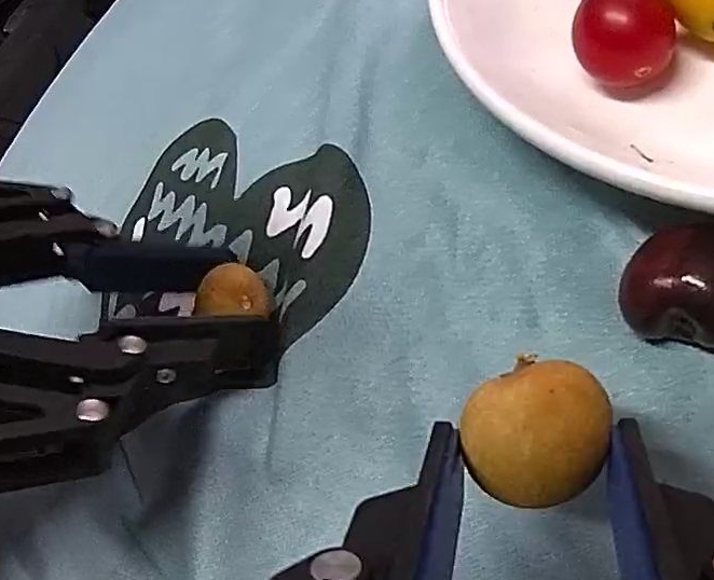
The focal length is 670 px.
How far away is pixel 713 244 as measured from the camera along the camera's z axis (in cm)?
13.1

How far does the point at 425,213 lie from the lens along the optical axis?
20.0 cm

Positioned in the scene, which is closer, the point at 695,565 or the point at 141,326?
the point at 695,565

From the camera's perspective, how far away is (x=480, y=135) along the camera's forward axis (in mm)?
203

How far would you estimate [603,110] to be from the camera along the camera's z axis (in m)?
0.18

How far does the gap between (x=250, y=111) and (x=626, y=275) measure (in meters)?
0.18

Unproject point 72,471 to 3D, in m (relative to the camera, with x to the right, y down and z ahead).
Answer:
(-0.070, 0.042, 0.144)

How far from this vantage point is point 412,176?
210 mm

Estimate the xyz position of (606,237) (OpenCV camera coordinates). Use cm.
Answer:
(6.6, -1.4, 16.6)

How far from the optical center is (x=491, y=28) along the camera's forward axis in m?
0.20

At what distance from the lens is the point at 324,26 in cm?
27.5

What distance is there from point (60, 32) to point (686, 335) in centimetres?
210.8

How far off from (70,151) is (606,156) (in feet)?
1.03

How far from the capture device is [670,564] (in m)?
0.07

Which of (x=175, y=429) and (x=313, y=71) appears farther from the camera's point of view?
(x=313, y=71)

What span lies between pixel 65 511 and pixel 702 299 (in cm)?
23.5

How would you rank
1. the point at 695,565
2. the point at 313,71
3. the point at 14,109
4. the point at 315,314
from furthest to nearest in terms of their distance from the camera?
1. the point at 14,109
2. the point at 313,71
3. the point at 315,314
4. the point at 695,565

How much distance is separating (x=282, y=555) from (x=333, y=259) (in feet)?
0.30

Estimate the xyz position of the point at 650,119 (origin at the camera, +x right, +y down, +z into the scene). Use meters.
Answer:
(0.081, -0.049, 0.168)

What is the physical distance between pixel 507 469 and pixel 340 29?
0.706 feet

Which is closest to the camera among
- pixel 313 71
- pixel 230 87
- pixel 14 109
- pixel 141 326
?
pixel 141 326

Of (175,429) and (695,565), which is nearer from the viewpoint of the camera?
(695,565)

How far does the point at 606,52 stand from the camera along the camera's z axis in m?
0.16
